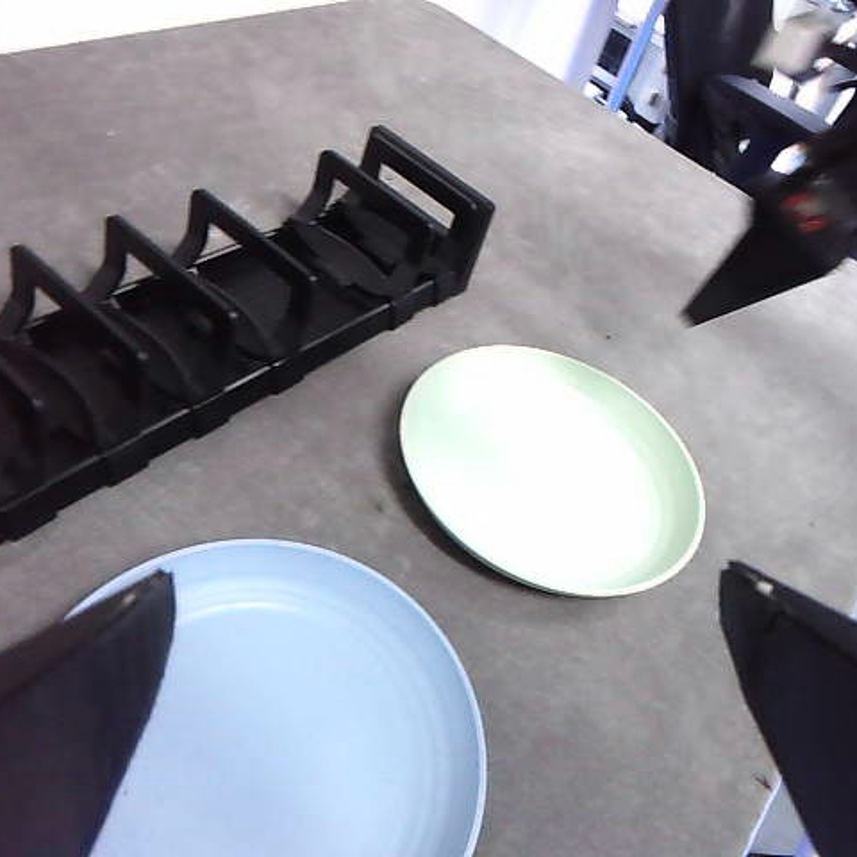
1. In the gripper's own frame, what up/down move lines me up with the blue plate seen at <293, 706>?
down by 0.181 m
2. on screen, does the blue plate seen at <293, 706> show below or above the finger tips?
below
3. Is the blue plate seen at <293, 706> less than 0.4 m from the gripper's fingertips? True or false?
true
